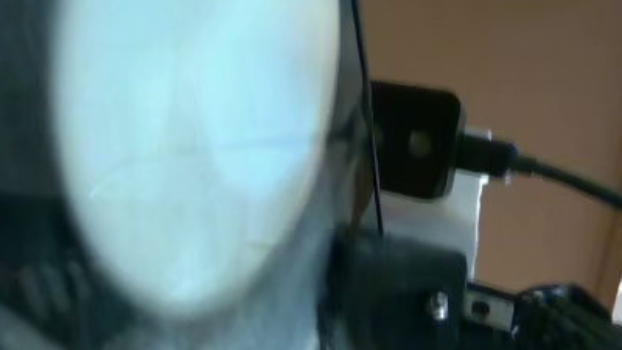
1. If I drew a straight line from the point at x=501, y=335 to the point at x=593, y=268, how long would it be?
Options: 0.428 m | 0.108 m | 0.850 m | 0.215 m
0.850 m
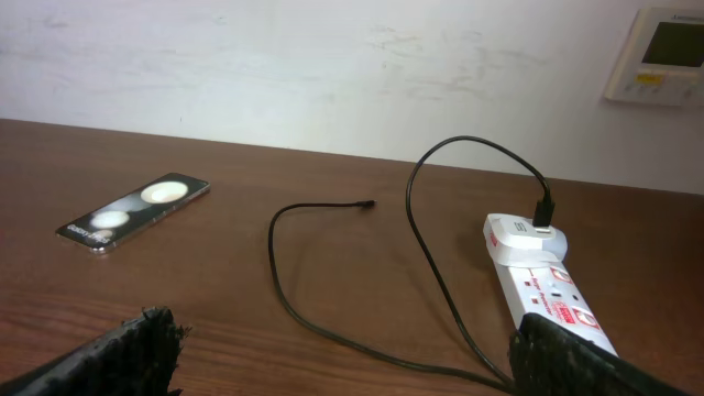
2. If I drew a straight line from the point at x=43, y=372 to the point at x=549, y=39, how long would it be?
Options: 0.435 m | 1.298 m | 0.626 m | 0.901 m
0.626 m
